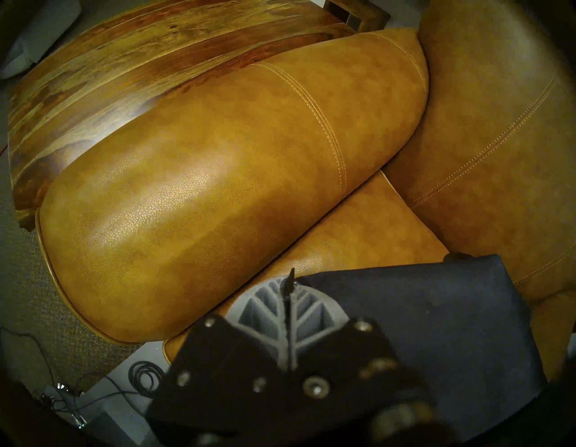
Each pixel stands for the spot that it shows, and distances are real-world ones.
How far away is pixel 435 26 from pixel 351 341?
58.1cm

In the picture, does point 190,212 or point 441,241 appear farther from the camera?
point 441,241

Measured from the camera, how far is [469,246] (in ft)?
1.38

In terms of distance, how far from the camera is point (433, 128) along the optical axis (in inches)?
15.42

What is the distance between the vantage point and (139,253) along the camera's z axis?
7.39 inches

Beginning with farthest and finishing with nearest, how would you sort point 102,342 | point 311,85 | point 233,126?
point 102,342 → point 311,85 → point 233,126

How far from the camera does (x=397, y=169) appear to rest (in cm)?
48.0

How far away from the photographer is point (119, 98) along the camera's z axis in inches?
17.55

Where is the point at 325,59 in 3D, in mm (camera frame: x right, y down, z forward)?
(61, -239, 306)

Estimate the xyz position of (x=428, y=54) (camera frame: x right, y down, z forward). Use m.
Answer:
(0.301, -0.345, 0.383)

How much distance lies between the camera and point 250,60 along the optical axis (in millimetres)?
558

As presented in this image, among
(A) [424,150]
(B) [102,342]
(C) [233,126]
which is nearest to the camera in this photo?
(C) [233,126]

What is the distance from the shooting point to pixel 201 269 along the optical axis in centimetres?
21.9

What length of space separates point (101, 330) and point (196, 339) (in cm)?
21.6

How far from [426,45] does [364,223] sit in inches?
15.99

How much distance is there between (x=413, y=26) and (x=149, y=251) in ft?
5.51

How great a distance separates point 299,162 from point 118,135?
0.679 ft

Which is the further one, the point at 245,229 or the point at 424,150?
the point at 424,150

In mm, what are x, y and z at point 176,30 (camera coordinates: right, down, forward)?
(-327, -566, 553)

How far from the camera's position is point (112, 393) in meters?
0.54

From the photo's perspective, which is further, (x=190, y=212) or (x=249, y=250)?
(x=249, y=250)

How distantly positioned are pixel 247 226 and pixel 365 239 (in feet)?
0.79

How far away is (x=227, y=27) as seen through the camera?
1.941 ft
